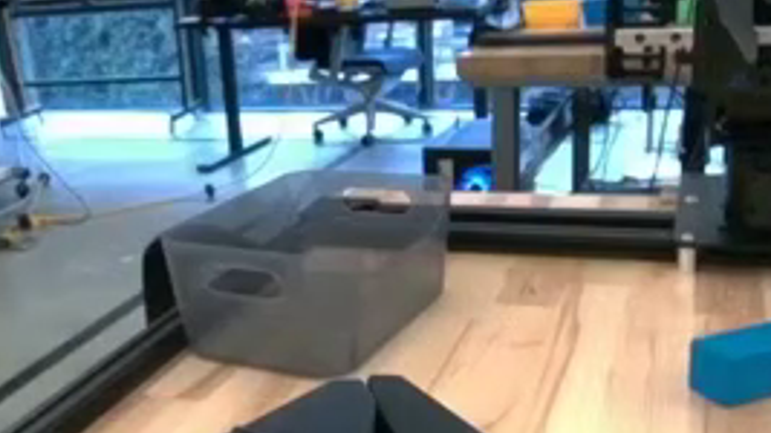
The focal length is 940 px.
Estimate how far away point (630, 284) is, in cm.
68.7
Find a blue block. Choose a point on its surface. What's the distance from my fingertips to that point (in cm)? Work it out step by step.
Where the fingertips would meet: pixel (361, 422), depth ≈ 11.0 cm
Blue block: pixel (749, 362), depth ≈ 50.2 cm
Ahead = object depth − fingertip depth = 50.2 − 11.0 = 39.2 cm
Right of the fingertips ≈ 24.6 cm
Down from the fingertips ≈ 3.7 cm
Distance = √(ahead² + right² + down²) = √(39.2² + 24.6² + 3.7²) = 46.4 cm
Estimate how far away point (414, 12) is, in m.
4.21
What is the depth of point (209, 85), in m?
5.21
